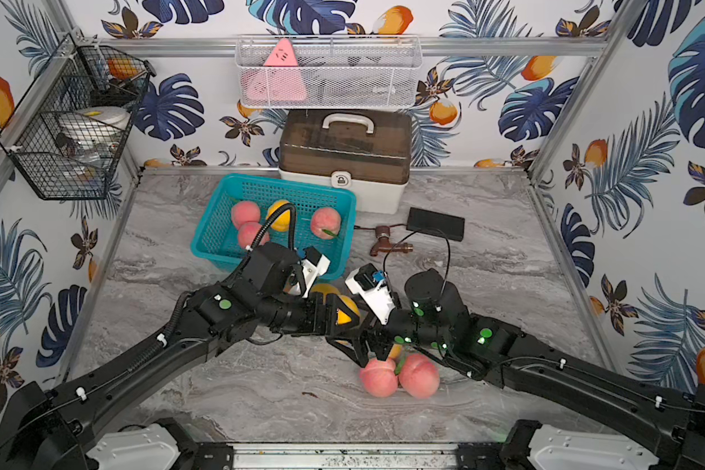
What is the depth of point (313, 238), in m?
1.084
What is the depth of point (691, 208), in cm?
74.3
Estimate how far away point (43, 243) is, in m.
0.867
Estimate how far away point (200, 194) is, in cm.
118.5
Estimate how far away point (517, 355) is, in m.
0.539
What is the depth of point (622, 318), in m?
0.922
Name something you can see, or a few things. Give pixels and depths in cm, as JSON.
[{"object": "pink peach with leaf", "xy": [246, 211], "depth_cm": 105.6}, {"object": "pink peach", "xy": [418, 377], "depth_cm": 80.0}, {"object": "maroon brass faucet", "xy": [383, 233], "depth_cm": 106.9}, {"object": "black battery box", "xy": [430, 222], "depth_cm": 110.0}, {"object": "pink triangle item", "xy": [280, 79], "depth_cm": 90.5}, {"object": "white brown storage box", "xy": [366, 149], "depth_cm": 109.5}]
